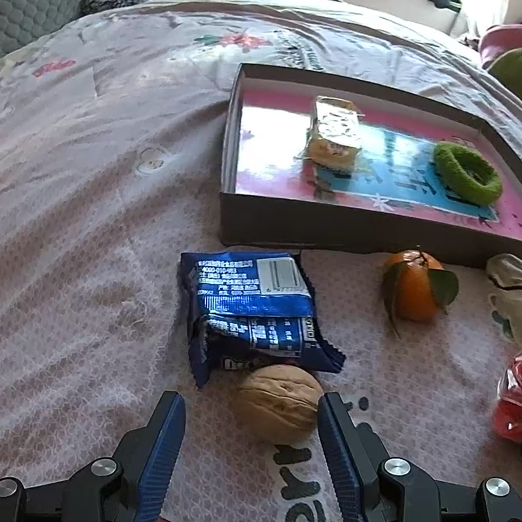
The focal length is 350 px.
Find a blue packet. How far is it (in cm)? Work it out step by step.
Location: (252, 309)
Edges: (187, 320), (313, 307)
Size in the image = sqrt((313 - 187)^2 + (320 - 307)^2) = 127 px
True size: about 5.4 cm
Depth = focal length * true size / size in the image = 350 * 5.4 / 127 = 14.9 cm
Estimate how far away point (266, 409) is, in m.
0.125
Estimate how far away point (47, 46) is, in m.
0.387
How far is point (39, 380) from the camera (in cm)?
13.1
